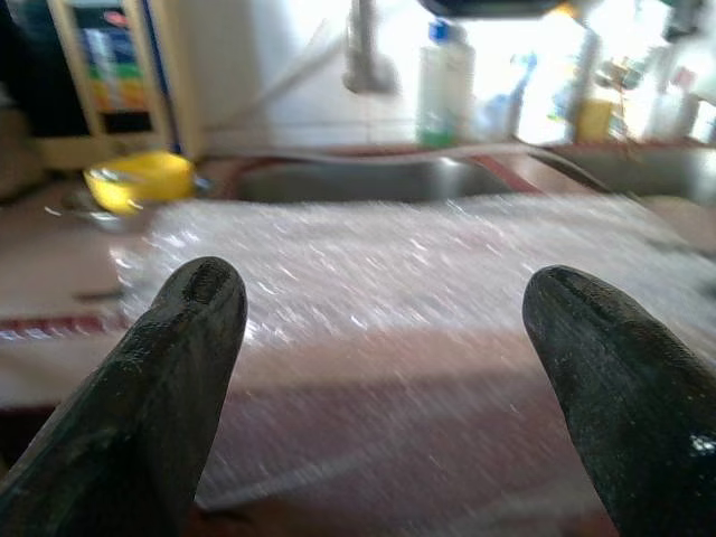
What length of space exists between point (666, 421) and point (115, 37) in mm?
722

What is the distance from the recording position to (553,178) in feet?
2.08

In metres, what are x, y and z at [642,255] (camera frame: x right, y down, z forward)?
(0.230, -0.009, 0.366)

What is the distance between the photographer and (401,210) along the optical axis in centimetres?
44.3

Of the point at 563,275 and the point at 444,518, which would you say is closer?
the point at 563,275

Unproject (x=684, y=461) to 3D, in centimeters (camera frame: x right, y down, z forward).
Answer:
(4.2, 2.5, 5.7)

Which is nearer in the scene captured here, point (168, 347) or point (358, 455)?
point (168, 347)

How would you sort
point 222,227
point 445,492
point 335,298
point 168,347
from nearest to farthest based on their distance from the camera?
point 168,347 < point 335,298 < point 222,227 < point 445,492

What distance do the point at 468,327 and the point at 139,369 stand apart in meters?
0.29

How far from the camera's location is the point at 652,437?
0.06 meters

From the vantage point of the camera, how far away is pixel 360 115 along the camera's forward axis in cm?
82.9

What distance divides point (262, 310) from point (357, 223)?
0.444 feet

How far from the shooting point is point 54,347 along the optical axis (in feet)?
1.10

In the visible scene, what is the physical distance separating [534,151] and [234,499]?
68.4 centimetres

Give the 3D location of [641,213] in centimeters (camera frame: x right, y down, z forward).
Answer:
(28.5, -5.5, 45.5)

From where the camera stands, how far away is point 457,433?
0.41 metres

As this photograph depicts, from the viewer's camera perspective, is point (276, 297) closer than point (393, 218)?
Yes

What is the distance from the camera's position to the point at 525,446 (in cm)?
42.3

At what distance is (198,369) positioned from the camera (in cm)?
7.5

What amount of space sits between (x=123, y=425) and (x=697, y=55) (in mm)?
1081

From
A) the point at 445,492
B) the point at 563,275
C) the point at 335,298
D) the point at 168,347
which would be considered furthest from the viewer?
the point at 445,492

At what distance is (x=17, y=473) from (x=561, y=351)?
0.287 feet

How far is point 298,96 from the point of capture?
802 mm
